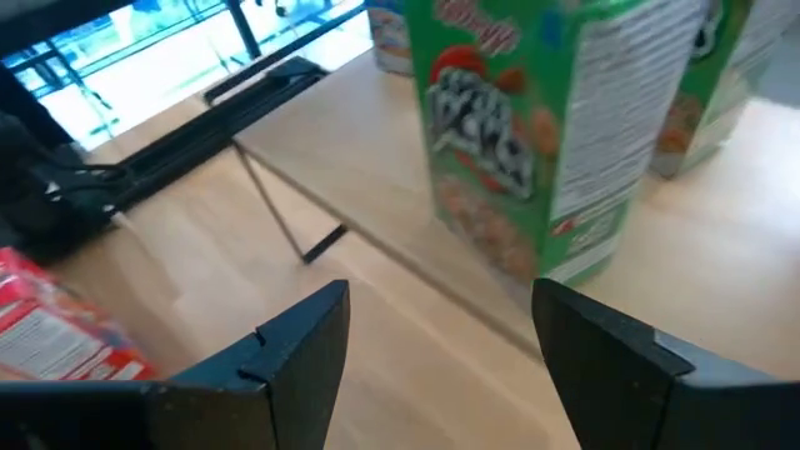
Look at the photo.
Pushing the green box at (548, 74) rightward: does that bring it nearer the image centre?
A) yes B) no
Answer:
B)
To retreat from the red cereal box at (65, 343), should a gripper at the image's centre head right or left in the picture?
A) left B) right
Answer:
B)
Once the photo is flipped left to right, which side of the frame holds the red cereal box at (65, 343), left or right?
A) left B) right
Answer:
B)
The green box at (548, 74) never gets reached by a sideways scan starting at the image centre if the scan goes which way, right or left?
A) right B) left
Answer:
B)
